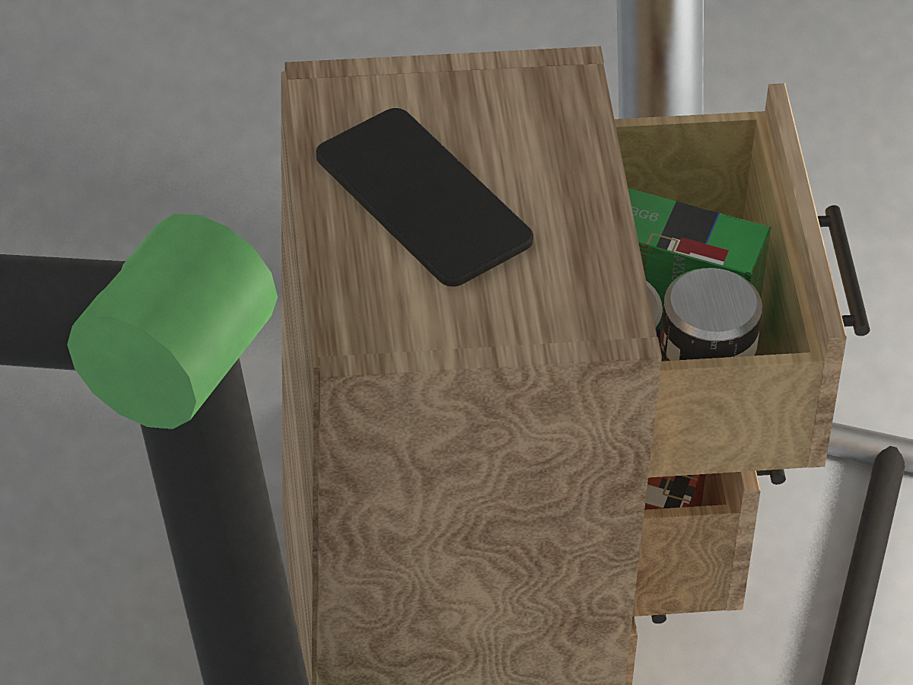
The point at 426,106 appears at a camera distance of 8.2 ft.
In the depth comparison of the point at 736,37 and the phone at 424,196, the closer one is the phone at 424,196.
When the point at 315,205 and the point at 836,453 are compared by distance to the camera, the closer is the point at 315,205.
